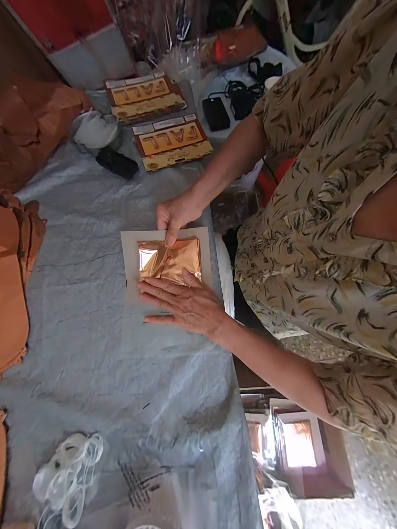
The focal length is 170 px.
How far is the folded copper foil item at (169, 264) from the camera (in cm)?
37.7
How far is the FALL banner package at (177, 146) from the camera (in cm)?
47.2
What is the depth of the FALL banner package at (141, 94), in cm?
51.6
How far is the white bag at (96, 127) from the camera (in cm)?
46.8
